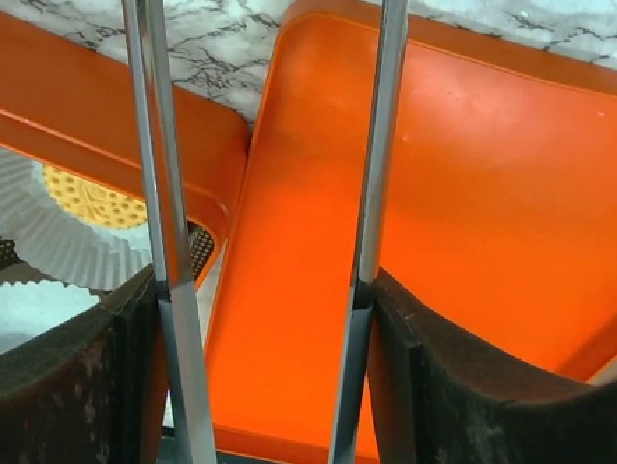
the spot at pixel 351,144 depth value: 21.7 cm
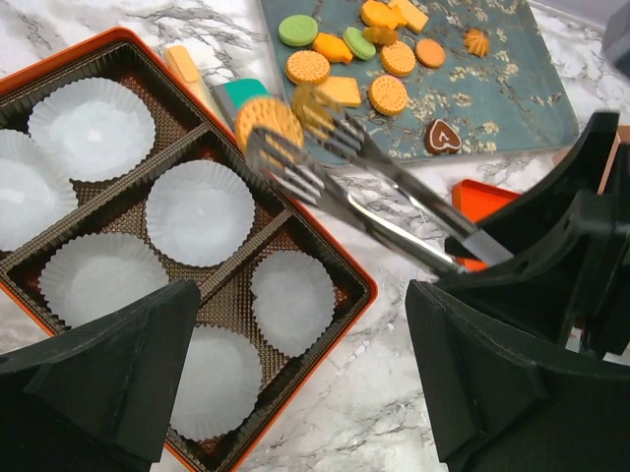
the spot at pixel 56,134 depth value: 33.0 cm
